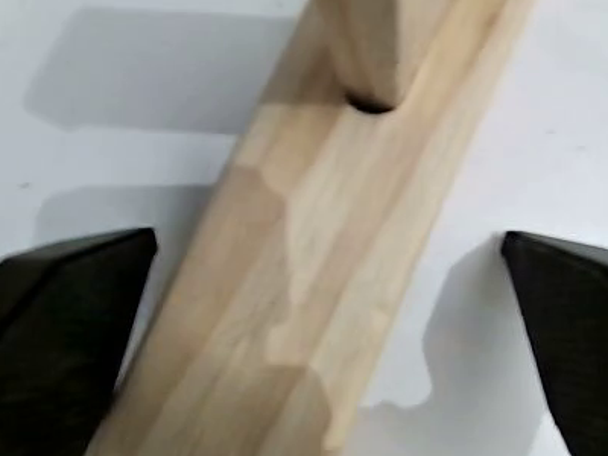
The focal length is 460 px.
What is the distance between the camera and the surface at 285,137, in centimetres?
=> 8.9 centimetres.
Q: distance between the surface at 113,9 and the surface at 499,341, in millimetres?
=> 129 millimetres.
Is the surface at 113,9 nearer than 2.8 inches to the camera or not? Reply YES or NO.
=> NO.
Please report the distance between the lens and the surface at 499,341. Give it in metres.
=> 0.099 metres.
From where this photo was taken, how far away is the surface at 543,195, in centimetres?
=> 10.5 centimetres.
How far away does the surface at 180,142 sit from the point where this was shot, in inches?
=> 4.6 inches.
